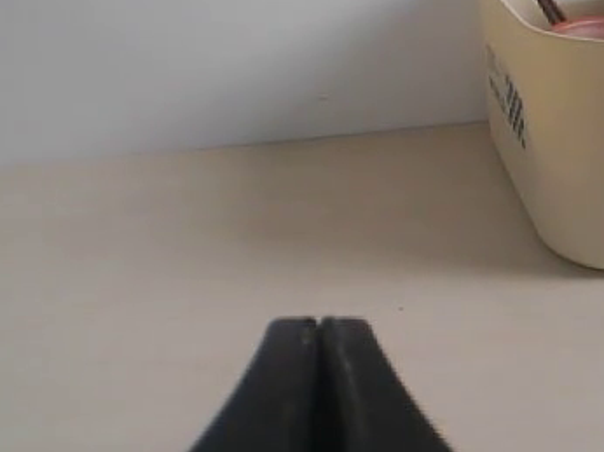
1. checking depth order, the surface at (220, 374) or the surface at (276, 102) nearer the camera?
The surface at (220, 374)
2. Tell me the distance between the surface at (220, 374) and the surface at (276, 102). No need to be exact.
11 inches
3. What depth does the camera see the surface at (198, 407) at? No need to be exact.
17 inches
4. depth of the surface at (159, 255)
No need to be exact.
22 inches
5. What's the range from the camera to the surface at (245, 402)? No need to be exact.
4 inches
6. I want to know how far the surface at (198, 407) is from the surface at (159, 255). No need to be exact.
6 inches
7. distance camera the surface at (248, 327)
No need to be exact.
19 inches
